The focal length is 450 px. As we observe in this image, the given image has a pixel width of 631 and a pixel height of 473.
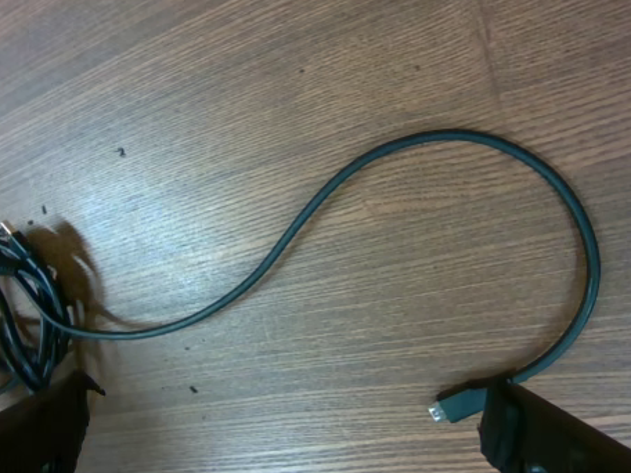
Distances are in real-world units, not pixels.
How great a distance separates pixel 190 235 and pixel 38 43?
0.182 meters

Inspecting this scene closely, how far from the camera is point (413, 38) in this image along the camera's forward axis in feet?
0.769

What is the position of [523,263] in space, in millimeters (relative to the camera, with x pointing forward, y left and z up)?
(226, -102, -13)

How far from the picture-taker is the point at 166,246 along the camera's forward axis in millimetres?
285

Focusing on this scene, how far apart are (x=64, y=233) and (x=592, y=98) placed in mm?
328

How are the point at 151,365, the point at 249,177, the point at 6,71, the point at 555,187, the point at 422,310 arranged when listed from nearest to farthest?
the point at 555,187, the point at 422,310, the point at 249,177, the point at 151,365, the point at 6,71

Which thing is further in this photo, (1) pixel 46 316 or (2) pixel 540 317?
(1) pixel 46 316

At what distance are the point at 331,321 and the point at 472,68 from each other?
0.152 m

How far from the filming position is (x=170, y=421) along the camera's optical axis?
0.962ft

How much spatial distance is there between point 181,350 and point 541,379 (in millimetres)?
208

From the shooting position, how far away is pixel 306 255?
25.8cm

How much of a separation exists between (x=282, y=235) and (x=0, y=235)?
0.222 metres

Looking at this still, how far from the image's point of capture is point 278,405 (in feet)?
0.884

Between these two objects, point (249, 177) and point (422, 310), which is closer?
point (422, 310)

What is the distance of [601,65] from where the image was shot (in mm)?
212

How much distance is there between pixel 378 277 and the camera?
248 mm

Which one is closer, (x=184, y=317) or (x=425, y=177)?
(x=425, y=177)

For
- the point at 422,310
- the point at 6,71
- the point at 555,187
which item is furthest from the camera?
the point at 6,71

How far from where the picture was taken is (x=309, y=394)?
264 millimetres

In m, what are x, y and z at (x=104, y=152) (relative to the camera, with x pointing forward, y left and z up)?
(0.294, 0.142, 0.056)

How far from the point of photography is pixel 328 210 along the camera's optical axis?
25.3 cm

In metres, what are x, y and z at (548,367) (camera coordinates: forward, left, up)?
(0.226, -0.115, -0.065)

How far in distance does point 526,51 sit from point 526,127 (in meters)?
0.036
